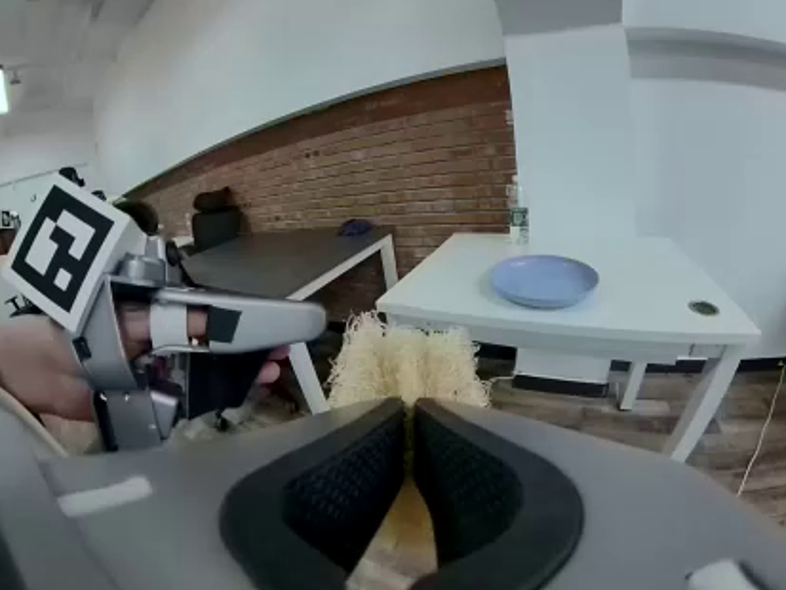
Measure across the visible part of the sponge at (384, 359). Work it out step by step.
Actual size ≈ 6.3 cm
Edges: (334, 361), (477, 358)
Size in the image = sqrt((477 - 334)^2 + (361 - 358)^2) = 143 px
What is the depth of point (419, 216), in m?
1.400
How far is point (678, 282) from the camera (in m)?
0.531
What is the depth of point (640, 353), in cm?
43.4
